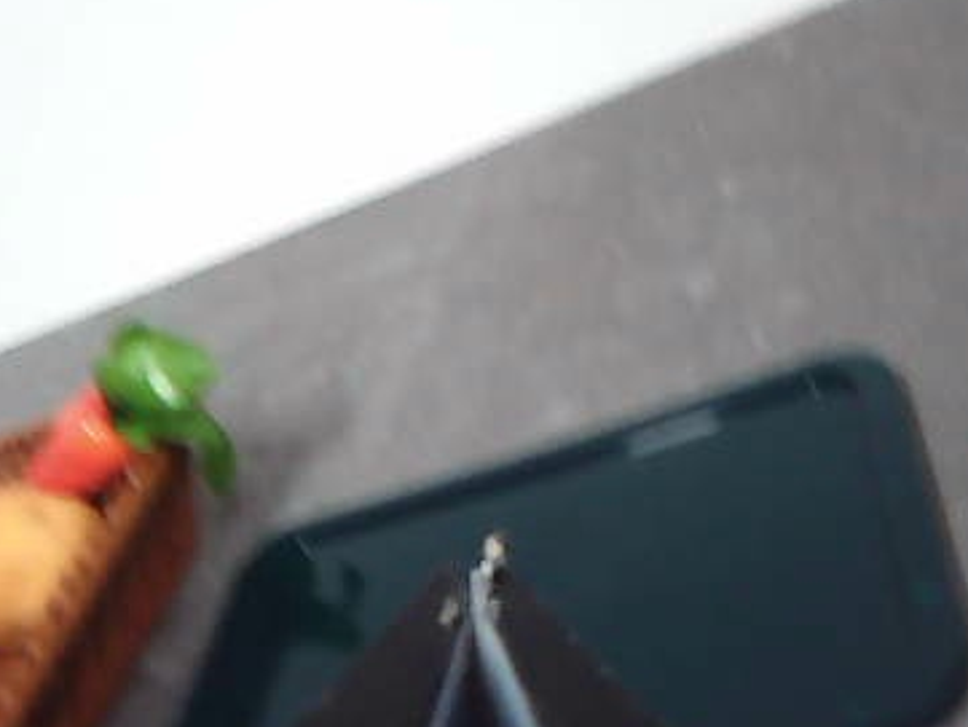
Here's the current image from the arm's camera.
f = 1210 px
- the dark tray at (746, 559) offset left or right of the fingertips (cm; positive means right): 8
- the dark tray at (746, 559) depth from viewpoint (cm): 37
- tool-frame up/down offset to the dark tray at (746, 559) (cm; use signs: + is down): 12
